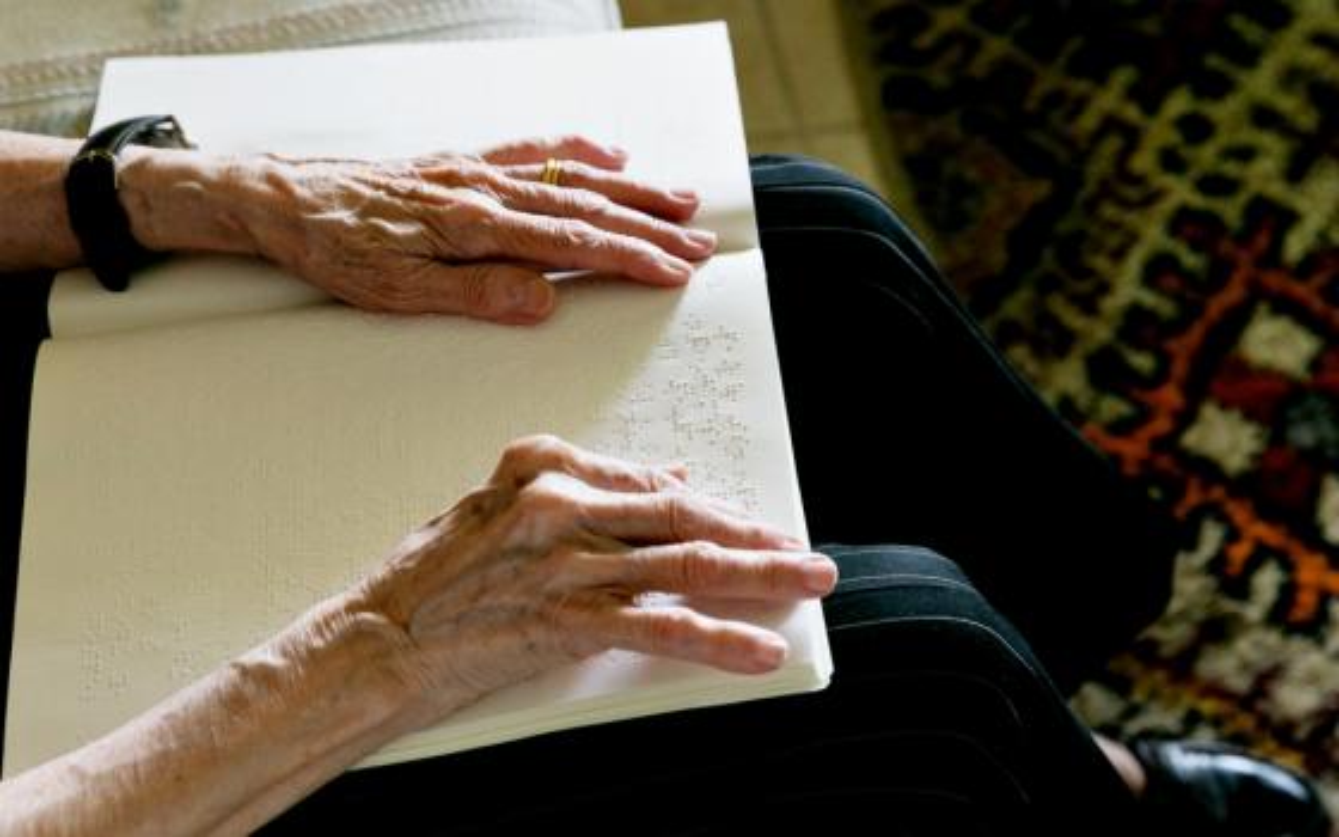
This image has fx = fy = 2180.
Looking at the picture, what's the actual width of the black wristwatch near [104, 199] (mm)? Approximately 21 millimetres
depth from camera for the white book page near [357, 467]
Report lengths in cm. Approximately 74.6 centimetres
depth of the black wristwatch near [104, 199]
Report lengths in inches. Approximately 31.5 inches
